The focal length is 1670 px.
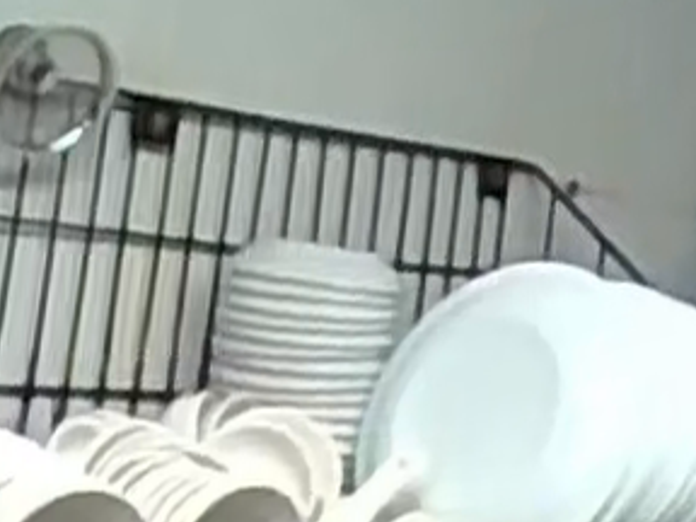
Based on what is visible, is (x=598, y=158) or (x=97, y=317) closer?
(x=97, y=317)

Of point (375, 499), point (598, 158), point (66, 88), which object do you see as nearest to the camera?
point (375, 499)

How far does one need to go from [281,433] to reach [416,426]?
0.09m

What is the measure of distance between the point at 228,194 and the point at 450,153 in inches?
7.52

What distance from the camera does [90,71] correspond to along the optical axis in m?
0.94

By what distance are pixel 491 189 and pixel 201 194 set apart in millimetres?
226

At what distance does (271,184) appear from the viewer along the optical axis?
105.9cm

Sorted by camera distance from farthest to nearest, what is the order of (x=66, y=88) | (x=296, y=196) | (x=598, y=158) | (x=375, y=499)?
(x=598, y=158) → (x=296, y=196) → (x=66, y=88) → (x=375, y=499)

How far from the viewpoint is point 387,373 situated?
0.98 metres

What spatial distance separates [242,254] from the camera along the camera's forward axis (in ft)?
3.32

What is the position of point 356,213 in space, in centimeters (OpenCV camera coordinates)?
(0.6, -3.1, 109.5)

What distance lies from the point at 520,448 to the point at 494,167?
0.34 metres

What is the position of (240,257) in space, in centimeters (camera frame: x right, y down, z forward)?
(-6.5, -0.2, 101.2)

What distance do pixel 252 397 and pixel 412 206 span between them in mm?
231

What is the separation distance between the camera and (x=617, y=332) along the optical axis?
0.91 meters

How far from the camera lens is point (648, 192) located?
1302 mm

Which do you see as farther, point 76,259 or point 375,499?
point 76,259

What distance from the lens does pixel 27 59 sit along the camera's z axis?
914 millimetres

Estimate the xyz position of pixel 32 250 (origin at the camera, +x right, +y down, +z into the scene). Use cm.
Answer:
(-17.8, -0.6, 94.6)

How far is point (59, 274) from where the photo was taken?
0.97 m

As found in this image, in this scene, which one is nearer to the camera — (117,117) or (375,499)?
(375,499)

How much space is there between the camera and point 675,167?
130.7 cm

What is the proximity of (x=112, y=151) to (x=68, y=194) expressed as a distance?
0.119 ft
